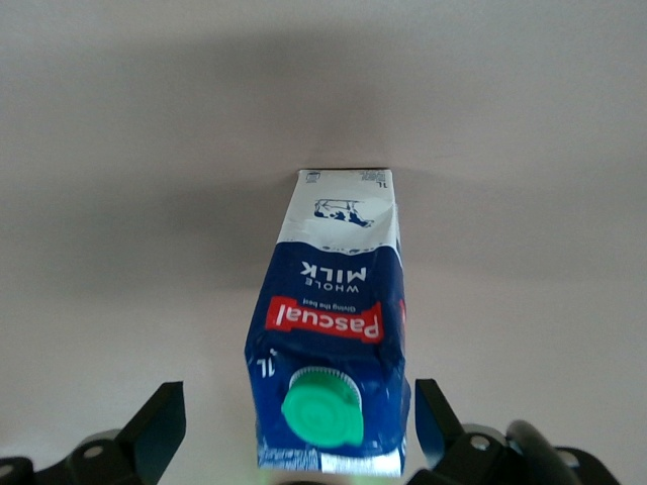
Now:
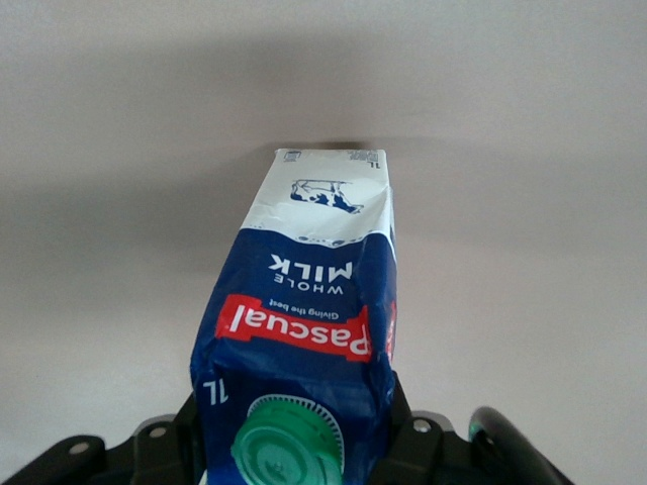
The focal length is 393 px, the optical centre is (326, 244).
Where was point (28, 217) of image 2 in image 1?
[83, 242]
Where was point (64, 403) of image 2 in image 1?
[103, 410]
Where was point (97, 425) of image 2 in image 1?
hidden
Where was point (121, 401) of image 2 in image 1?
hidden
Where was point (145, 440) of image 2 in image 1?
on the gripper
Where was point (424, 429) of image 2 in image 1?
on the gripper
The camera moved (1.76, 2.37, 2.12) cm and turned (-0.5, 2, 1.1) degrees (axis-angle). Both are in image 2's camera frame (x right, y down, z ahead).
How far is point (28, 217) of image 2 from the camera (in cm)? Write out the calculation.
Match in image 1: (83, 242)
Lens distortion: small
Without the rotation = (83, 242) rotated by (0.5, -2, -1.1) degrees = (64, 243)
Parallax in x = 64 - 28 = 36 px
Pixels from centre = 64 - 326 = -262 px
Depth = (focal length * move right - pixels from centre * move ahead) / parallax = (393 * 1.76 - (-262) * 2.12) / 36 = (691.68 - (-555.44)) / 36 = 1247.12 / 36 = 34.6 cm
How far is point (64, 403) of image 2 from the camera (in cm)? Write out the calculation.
Match in image 1: (103, 410)
Lens distortion: small
Without the rotation = (103, 410) rotated by (0.5, -2, -1.1) degrees = (89, 414)
Parallax in x = 89 - 64 = 25 px
Pixels from centre = 89 - 326 = -237 px
Depth = (focal length * move right - pixels from centre * move ahead) / parallax = (393 * 1.76 - (-237) * 2.12) / 25 = (691.68 - (-502.44)) / 25 = 1194.12 / 25 = 47.8 cm
